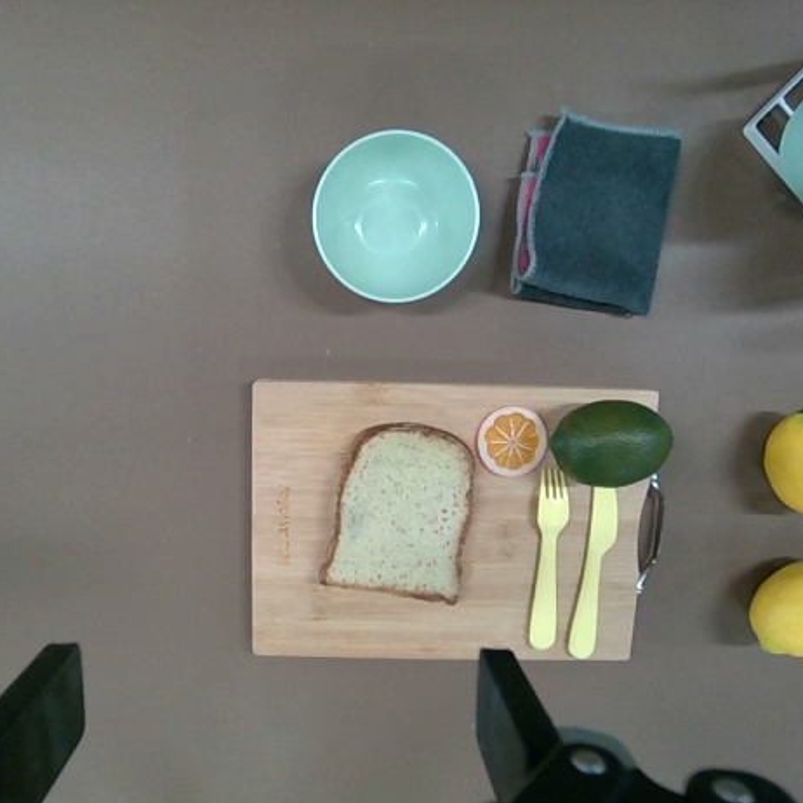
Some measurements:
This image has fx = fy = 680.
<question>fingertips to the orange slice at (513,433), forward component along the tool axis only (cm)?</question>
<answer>About 38.0 centimetres.</answer>
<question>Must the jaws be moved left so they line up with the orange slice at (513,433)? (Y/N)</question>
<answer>N.</answer>
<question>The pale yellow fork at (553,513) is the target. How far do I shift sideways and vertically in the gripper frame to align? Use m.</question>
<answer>Shift 0.196 metres to the right and 0.061 metres down.</answer>
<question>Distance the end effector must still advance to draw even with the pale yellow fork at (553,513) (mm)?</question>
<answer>379 millimetres in the pointing direction.</answer>
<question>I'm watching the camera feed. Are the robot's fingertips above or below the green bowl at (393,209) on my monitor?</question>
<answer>The robot's fingertips appear below the green bowl at (393,209) in the image.</answer>
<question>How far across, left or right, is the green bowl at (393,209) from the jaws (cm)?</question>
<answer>6.3 centimetres to the right.</answer>
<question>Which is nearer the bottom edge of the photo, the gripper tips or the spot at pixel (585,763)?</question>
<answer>The spot at pixel (585,763) is nearer the bottom of the photo than the gripper tips.</answer>
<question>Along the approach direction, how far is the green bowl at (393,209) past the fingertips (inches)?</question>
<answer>Approximately 14.8 inches.</answer>
